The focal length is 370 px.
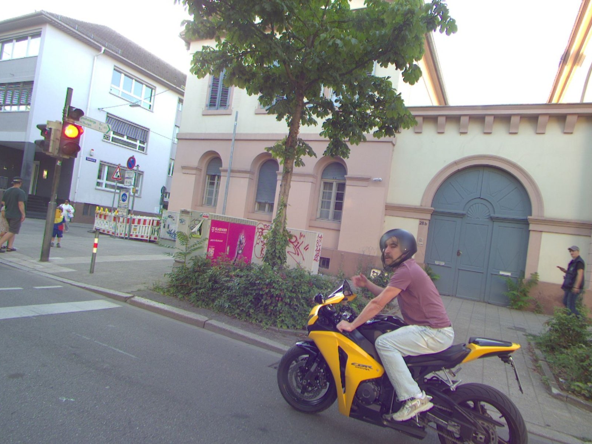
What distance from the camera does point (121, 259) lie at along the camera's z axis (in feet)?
33.8

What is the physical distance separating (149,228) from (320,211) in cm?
826

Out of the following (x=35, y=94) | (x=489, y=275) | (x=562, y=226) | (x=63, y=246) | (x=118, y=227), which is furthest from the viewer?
(x=35, y=94)

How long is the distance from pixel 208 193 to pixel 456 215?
9914mm

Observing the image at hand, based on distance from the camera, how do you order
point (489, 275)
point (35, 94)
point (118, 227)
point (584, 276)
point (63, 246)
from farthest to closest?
point (35, 94)
point (118, 227)
point (63, 246)
point (489, 275)
point (584, 276)

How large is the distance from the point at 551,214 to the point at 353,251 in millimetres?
5631

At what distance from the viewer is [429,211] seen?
11.0m

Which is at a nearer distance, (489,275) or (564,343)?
(564,343)

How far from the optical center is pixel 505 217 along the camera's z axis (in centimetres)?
1018

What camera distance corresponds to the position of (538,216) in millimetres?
9700

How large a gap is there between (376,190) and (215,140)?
23.2ft

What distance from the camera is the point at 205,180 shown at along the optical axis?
1553 centimetres

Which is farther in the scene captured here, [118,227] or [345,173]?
[118,227]

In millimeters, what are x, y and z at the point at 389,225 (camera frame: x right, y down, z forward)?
(3015, 117, 11643)

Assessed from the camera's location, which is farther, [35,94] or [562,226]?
[35,94]

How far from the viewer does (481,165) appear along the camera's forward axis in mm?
10644

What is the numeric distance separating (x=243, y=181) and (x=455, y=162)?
7544 mm

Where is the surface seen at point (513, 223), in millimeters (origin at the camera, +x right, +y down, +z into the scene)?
(6250, 36, 10142)

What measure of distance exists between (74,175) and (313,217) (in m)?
17.8

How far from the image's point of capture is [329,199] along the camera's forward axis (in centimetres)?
1322

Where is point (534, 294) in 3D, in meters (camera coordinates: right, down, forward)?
(6.49, 1.89, 9.51)

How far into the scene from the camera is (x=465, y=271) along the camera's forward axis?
10.6m

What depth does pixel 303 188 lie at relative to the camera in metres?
12.8
